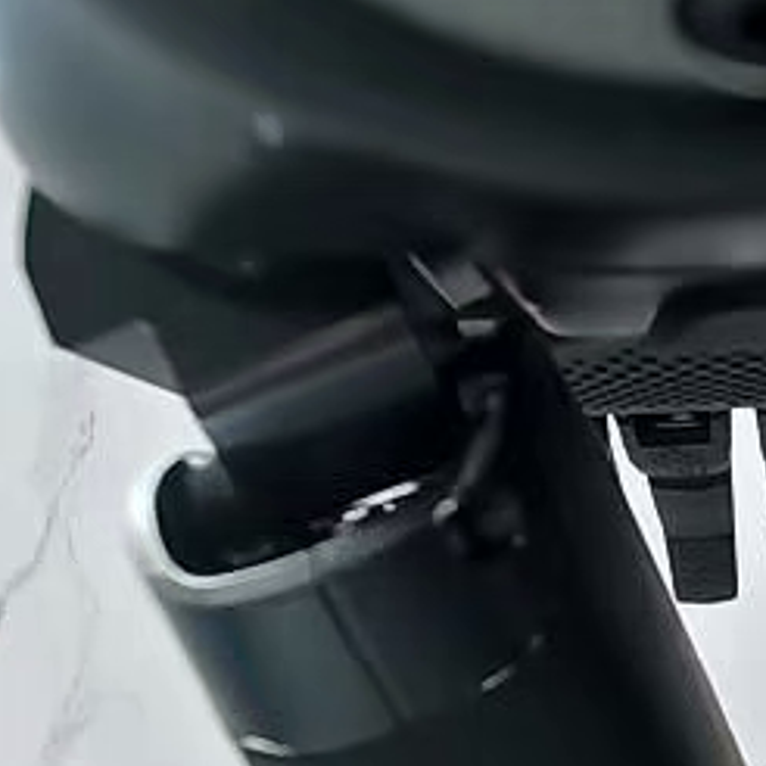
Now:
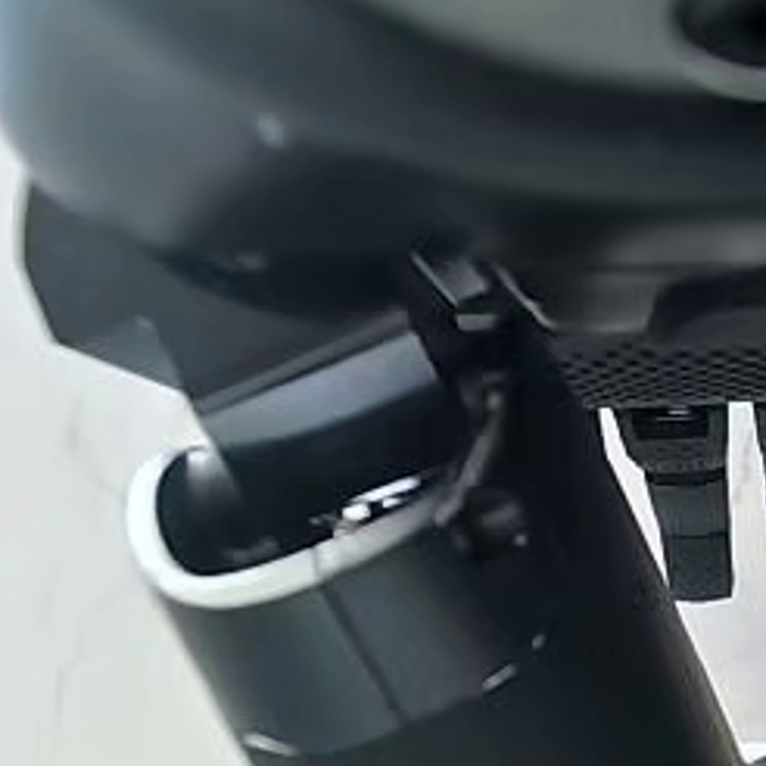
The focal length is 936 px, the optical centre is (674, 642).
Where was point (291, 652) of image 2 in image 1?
on the gripper
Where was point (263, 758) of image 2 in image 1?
on the gripper
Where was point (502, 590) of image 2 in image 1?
on the gripper
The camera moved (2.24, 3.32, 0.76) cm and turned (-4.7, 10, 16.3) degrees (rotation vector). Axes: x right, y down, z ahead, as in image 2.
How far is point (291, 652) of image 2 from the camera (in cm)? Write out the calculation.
Match in image 1: it moves with the camera, so can't triangulate
Depth by eye ~ 6.0 cm
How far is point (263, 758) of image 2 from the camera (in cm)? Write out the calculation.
Match in image 1: it moves with the camera, so can't triangulate
Depth by eye ~ 6.5 cm
